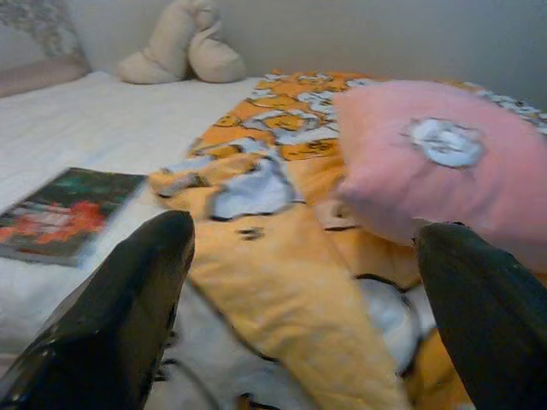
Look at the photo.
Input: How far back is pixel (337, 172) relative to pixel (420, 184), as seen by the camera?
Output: Roughly 228 millimetres.
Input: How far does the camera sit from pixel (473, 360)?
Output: Roughly 75 millimetres.
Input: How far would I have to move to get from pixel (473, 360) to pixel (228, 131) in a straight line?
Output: Roughly 741 millimetres.
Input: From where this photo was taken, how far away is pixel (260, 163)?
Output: Roughly 458 millimetres.
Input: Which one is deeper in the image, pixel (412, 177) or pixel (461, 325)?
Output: Pixel (412, 177).
